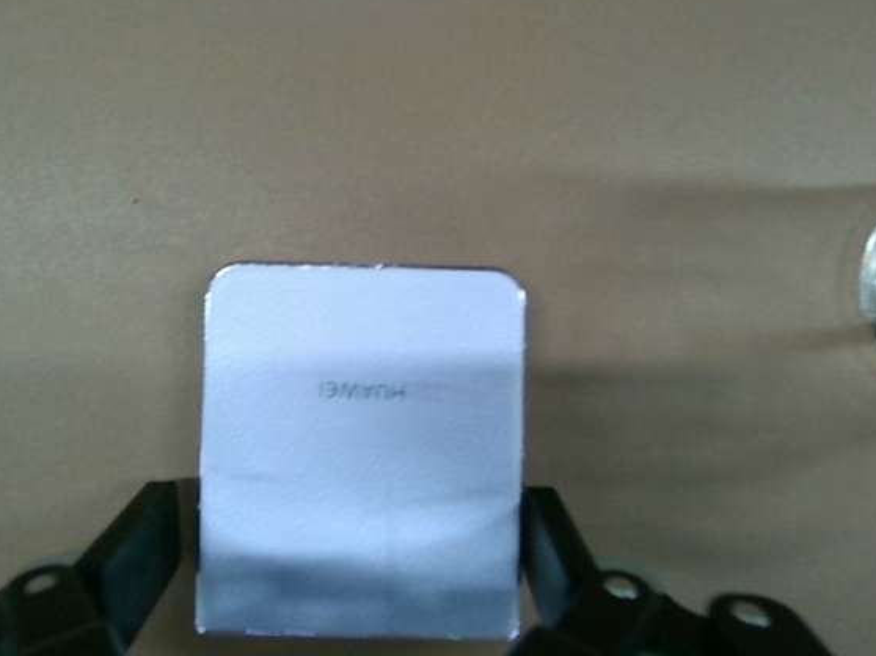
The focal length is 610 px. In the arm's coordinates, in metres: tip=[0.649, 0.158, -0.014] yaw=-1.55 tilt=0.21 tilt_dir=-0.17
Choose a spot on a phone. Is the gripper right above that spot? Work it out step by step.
Phone: at (360, 452)
Going straight down, the gripper lands at: (358, 502)
Error right in the picture ≈ 0.001 m
Error up in the picture ≈ 0.018 m
Picture right, in the arm's axes = (cos(yaw), sin(yaw)) = (cos(-1.55), sin(-1.55)) = (0.021, -1.000)
Picture up, in the arm's axes = (-sin(yaw), cos(yaw)) = (1.000, 0.021)
Move = error right × picture right + error up × picture up = 0.001 × (0.021, -1.000) + 0.018 × (1.000, 0.021) = (0.018, -0.001) m
New position = tip + move = (0.649, 0.158) + (0.018, -0.001) = (0.667, 0.157) m
Distance to move = √(0.018² + (-0.001)²) = 0.018 m
Lined up (within 0.02 m)? 0.018 < 0.02, so yes
